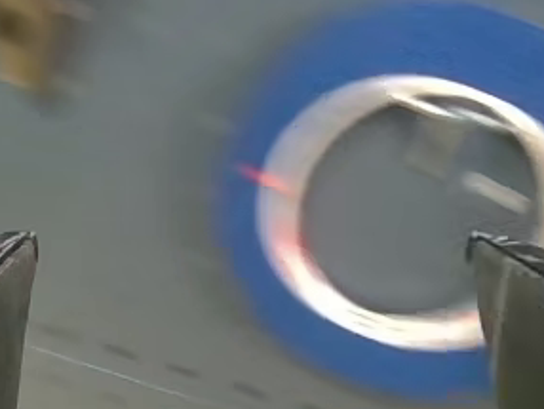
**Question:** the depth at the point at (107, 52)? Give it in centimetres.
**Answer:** About 22.0 centimetres.

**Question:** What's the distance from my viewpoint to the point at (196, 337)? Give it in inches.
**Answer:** Its depth is about 10.2 inches.

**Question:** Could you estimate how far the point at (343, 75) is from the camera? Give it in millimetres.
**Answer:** The point at (343, 75) sits about 206 millimetres away.

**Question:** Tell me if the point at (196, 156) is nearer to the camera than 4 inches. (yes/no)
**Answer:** No.

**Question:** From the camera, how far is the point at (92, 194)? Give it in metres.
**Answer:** 0.242 metres or so.

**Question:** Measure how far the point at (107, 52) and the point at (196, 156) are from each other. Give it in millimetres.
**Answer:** ~41 millimetres

